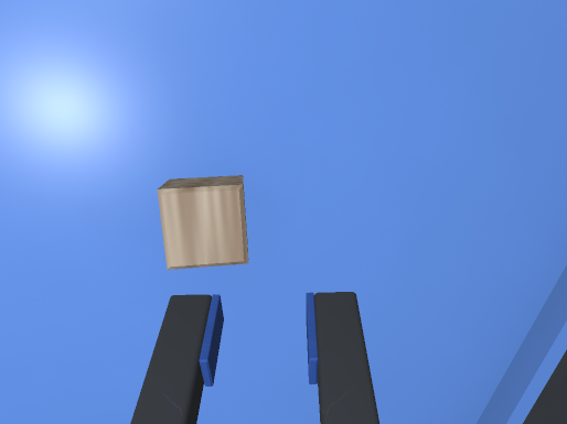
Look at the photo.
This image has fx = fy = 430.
[request] need distance the cube seen at (203,221) to the tray seen at (354,178)
Give it in inches.
[reply] 2.4in
[request] does the cube seen at (203,221) exceed 3.2in in distance from the camera
(yes/no)
[reply] yes
[request] How far does the camera sit from the spot at (203,84) in inches?
[reply] 6.0in
